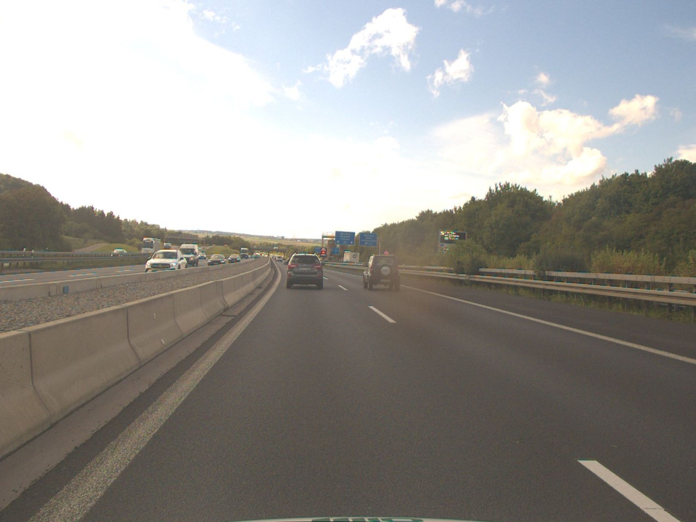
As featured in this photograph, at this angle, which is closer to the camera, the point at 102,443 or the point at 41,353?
the point at 102,443

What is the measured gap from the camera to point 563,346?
12706 millimetres

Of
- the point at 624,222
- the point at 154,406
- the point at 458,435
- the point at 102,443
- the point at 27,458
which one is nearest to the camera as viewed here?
the point at 27,458

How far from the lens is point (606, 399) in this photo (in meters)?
7.93

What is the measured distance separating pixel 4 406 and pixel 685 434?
5839 millimetres

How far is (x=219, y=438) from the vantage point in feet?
19.6

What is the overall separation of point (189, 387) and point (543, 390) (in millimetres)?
4226

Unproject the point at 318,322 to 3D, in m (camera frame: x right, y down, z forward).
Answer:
(-0.71, 1.41, 16.86)

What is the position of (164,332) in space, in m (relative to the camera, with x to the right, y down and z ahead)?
(-3.10, 1.15, 11.81)

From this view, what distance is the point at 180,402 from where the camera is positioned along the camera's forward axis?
7.44m

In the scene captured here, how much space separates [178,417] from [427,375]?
380 centimetres

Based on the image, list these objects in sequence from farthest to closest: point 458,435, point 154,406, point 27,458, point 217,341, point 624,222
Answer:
point 624,222 > point 217,341 > point 154,406 > point 458,435 > point 27,458

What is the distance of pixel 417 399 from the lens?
779 cm

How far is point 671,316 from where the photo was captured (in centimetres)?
2051

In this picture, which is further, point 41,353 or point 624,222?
point 624,222

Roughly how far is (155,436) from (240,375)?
10.4 ft

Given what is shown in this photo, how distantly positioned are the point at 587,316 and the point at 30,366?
16.1 meters

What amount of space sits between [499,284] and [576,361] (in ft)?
96.9

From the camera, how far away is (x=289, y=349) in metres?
11.9

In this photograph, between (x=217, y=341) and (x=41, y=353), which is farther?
(x=217, y=341)

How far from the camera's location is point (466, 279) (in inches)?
1692

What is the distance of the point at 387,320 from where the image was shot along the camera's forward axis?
17.4 metres

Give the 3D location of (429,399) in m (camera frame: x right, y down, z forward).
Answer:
(0.90, 1.45, 7.75)
